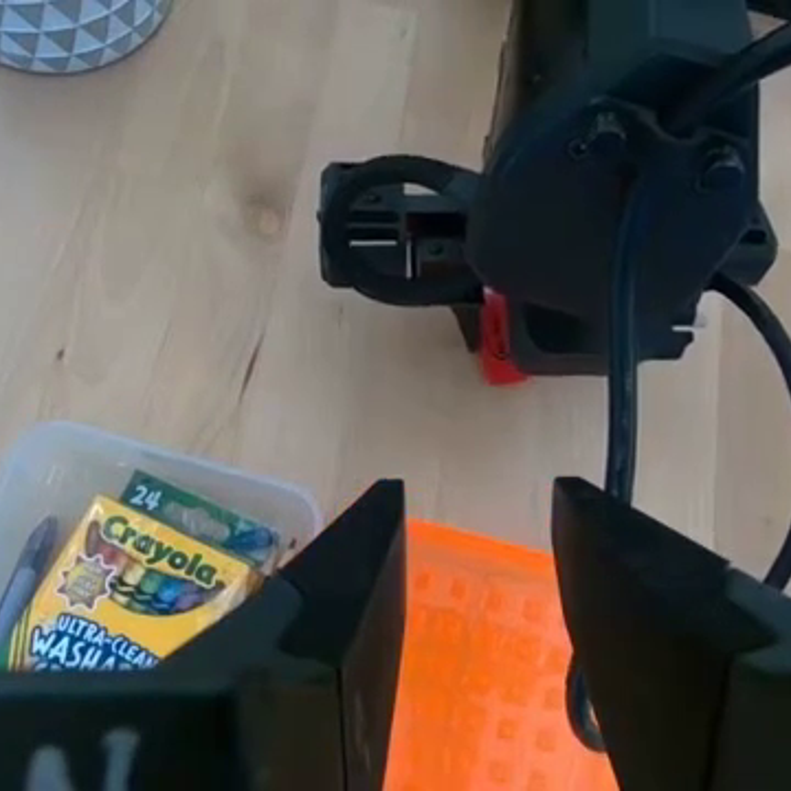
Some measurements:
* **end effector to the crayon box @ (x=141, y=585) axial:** 14.0 centimetres
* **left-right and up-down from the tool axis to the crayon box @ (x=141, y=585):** Left: 12.1 centimetres and down: 11.2 centimetres
